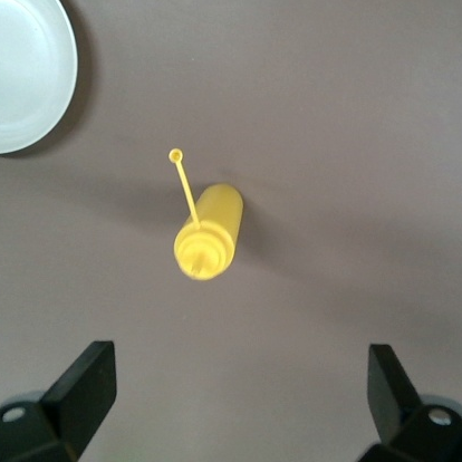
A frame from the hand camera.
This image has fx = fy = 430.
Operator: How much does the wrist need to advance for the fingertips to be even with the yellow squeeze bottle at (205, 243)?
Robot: About 6.6 inches along the axis.
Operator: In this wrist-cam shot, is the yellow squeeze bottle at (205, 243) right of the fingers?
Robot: nope
